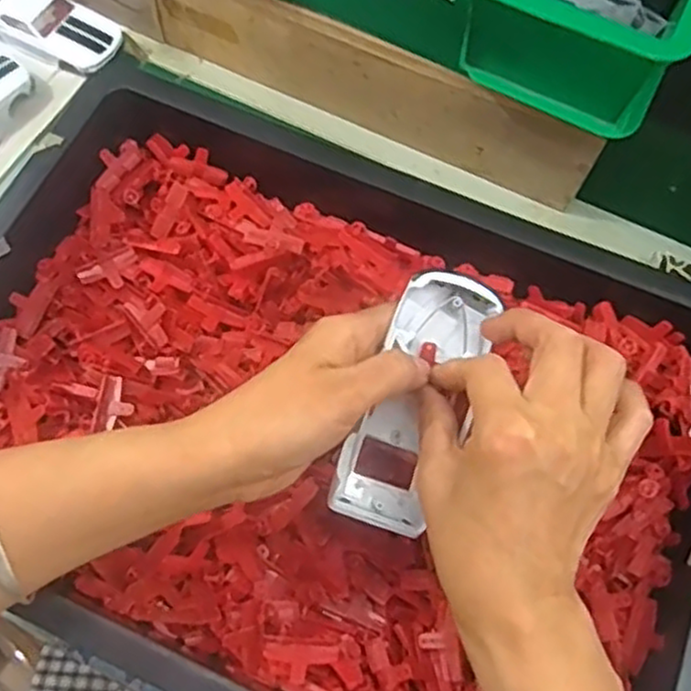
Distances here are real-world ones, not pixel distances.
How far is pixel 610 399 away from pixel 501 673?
12.2 centimetres

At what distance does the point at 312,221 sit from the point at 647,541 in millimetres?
280

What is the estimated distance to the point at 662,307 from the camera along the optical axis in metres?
0.444

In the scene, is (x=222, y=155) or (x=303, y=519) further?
(x=222, y=155)

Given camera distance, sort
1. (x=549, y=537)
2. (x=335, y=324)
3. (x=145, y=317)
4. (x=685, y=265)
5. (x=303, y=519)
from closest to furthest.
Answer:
(x=549, y=537)
(x=335, y=324)
(x=303, y=519)
(x=145, y=317)
(x=685, y=265)

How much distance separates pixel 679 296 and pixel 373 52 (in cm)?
25.9

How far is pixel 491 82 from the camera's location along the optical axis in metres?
0.480

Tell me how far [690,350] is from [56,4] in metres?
0.537

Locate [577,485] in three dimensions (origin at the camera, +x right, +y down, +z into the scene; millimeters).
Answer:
(95, 58, 307)

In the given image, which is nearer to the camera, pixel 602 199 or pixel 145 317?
pixel 145 317

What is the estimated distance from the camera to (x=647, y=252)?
1.782 ft

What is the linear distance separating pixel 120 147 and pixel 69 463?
0.263 metres

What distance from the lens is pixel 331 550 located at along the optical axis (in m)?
0.414

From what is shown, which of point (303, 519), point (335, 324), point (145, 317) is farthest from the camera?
point (145, 317)

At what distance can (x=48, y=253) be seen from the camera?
47.3 cm

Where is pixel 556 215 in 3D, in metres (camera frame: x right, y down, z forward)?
(0.158, -0.098, 0.559)

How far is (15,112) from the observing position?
567 mm

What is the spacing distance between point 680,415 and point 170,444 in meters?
0.288

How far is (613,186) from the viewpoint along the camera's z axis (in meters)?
0.580

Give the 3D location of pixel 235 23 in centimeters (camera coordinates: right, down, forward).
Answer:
(-8.3, -24.2, 55.3)

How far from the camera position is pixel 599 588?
1.300ft

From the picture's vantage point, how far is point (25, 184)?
1.455 ft

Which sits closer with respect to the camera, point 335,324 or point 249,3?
point 335,324
